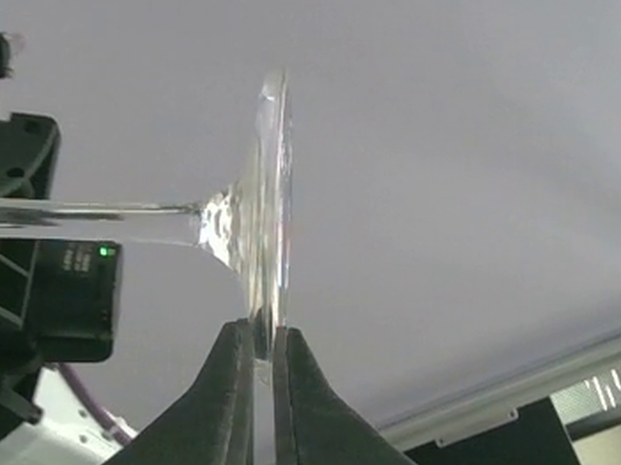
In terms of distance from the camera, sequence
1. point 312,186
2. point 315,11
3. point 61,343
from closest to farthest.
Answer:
point 61,343 → point 315,11 → point 312,186

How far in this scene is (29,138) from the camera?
1.130 feet

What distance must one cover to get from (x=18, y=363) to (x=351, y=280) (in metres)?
0.428

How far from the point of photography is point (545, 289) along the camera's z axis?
0.810 metres

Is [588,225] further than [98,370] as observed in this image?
No

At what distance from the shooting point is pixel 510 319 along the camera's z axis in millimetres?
822

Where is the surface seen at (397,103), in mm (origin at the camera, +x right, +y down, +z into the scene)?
(82, -123, 735)

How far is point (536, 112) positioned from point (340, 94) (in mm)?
190

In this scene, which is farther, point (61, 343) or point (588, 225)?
point (588, 225)

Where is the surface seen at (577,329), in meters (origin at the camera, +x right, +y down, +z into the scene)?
(0.287, 0.105, 0.829)

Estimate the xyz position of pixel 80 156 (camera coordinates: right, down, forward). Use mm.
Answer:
(-229, -76, 749)

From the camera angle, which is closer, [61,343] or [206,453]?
[206,453]

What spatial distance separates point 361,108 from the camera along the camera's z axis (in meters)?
0.736

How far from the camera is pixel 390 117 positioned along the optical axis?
0.739 meters

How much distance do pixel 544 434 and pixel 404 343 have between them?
25.8 centimetres

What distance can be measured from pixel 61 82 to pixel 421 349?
465 mm

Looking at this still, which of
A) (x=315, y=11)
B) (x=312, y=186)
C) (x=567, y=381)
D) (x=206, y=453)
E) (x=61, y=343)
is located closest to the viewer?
(x=206, y=453)

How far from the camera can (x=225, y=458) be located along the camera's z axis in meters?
0.082

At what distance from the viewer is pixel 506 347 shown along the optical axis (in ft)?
2.740

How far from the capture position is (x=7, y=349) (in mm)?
432

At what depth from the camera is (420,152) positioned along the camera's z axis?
2.469ft

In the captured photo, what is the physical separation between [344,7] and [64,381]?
16.43 inches

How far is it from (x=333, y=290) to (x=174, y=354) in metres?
0.194
